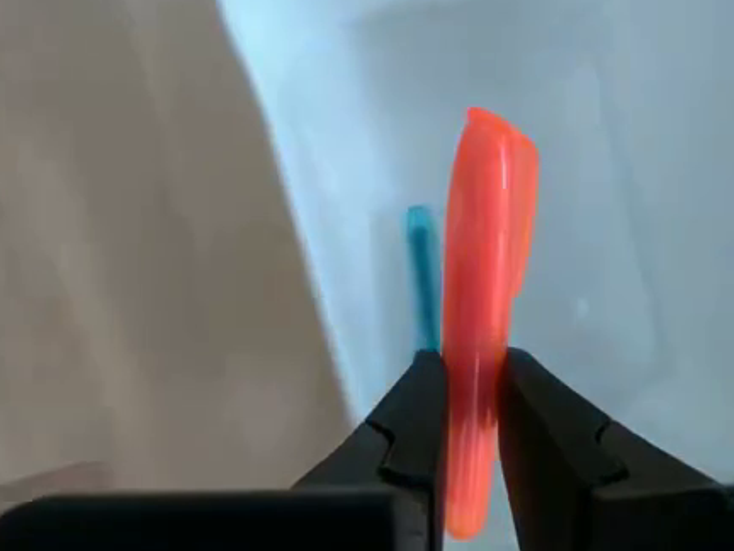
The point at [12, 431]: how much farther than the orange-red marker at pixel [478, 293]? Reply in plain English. The point at [12, 431] is 12.5 cm farther back.
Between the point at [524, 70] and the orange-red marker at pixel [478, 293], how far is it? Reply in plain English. Somewhere around 15.3 cm.
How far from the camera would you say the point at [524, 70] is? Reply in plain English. Somewhere near 20.9 cm.
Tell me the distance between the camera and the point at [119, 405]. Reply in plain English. About 21.4 cm.
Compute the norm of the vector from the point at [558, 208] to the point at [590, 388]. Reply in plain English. 7.7 cm or so.
